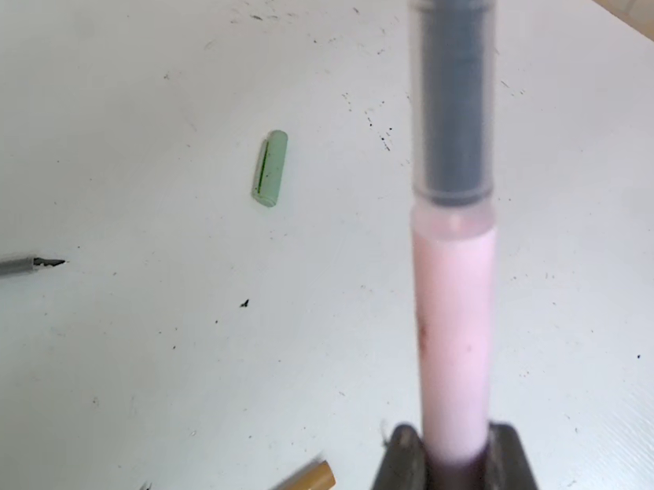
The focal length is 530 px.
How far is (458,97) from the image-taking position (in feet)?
0.21

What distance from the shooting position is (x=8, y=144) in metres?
0.40

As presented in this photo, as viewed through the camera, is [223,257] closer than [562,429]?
No

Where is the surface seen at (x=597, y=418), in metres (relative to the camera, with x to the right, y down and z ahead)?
(0.176, 0.106, 0.330)

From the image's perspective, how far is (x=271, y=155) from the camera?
1.308ft

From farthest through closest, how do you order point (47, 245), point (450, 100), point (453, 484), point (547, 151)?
1. point (547, 151)
2. point (47, 245)
3. point (453, 484)
4. point (450, 100)

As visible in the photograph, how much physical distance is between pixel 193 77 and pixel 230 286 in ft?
0.56

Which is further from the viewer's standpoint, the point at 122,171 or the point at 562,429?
the point at 122,171

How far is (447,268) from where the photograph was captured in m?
0.07

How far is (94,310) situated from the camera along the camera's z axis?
0.35m

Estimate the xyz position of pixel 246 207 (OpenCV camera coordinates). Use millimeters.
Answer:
(-51, -26, 388)

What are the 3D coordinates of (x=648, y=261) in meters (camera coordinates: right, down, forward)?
(0.255, 0.016, 0.380)

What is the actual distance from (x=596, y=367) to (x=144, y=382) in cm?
27.9

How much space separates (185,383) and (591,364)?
254 millimetres

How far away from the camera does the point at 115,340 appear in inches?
13.66

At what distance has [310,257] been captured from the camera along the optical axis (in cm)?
37.3

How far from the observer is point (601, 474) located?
1.035 ft

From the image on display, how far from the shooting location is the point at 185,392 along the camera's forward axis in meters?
0.34

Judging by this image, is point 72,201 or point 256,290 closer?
point 256,290

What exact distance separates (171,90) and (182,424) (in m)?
0.23

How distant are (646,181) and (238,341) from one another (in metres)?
0.35

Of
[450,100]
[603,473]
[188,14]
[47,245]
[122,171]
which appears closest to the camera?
[450,100]

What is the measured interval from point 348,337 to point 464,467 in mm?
262
